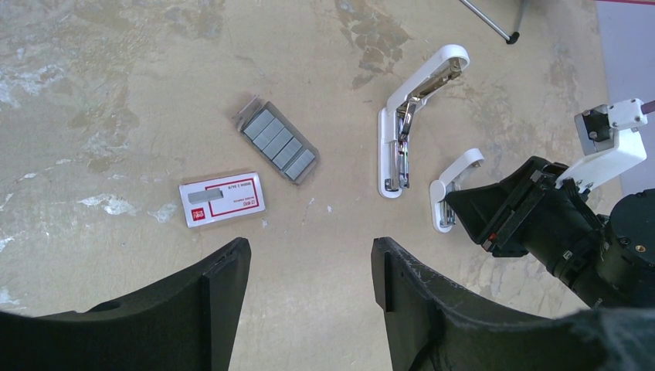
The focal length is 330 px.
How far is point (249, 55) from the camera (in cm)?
32.6
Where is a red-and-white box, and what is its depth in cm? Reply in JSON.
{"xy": [222, 199], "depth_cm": 29.1}
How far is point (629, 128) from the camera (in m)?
0.259
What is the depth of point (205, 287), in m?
0.092
